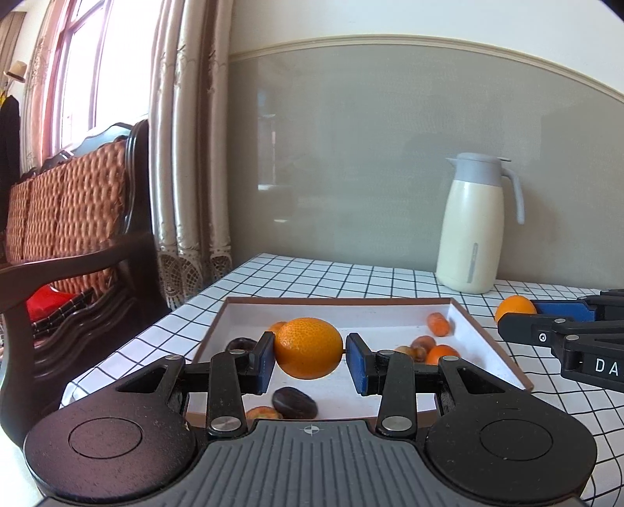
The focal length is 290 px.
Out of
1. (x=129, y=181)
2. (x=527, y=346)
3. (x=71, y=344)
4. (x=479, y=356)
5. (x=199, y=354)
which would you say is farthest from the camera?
(x=129, y=181)

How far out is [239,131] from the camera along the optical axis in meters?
0.691

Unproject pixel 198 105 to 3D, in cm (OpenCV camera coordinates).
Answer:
(-27.4, -39.6, 58.9)

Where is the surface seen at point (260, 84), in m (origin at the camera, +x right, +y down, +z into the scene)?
(-0.134, -0.478, 0.638)

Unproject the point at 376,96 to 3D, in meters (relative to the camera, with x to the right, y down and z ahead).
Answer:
(0.148, -0.398, 0.575)

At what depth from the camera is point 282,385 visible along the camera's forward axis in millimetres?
295

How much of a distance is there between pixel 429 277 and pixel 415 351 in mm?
331

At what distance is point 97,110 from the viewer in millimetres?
963

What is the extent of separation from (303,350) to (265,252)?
2.157 feet

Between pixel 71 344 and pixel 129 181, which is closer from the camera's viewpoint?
pixel 71 344

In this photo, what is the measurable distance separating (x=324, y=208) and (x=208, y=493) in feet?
2.232

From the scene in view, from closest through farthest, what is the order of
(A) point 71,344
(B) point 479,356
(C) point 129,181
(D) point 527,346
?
(B) point 479,356 → (D) point 527,346 → (A) point 71,344 → (C) point 129,181

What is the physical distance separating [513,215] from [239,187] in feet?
2.275

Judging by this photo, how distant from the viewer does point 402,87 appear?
550 mm

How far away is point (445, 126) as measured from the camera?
550 millimetres

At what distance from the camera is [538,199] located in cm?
52.4

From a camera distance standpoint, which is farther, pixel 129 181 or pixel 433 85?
pixel 129 181

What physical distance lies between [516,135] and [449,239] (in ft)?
1.059

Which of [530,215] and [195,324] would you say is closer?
[195,324]

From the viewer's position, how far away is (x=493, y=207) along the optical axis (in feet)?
1.517

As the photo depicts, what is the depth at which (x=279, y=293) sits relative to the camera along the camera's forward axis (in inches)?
20.52

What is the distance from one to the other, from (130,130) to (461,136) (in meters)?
0.906

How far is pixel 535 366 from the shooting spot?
11.57 inches
